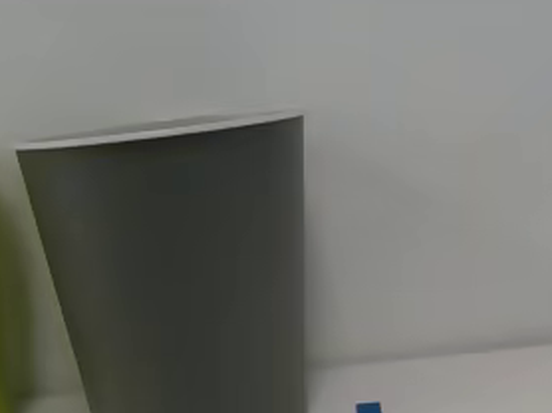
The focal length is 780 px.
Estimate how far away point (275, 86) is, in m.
0.637
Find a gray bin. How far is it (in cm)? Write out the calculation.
Pixel: (179, 286)
Opposite edges: (64, 314), (302, 279)
Span in the image = sqrt((302 - 64)^2 + (314 - 279)^2) = 241 px
Real span: about 16.3 cm
Depth = focal length * real span / span in the image = 780 * 16.3 / 241 = 52.8 cm
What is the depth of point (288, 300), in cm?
53.6
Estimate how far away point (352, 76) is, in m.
0.636
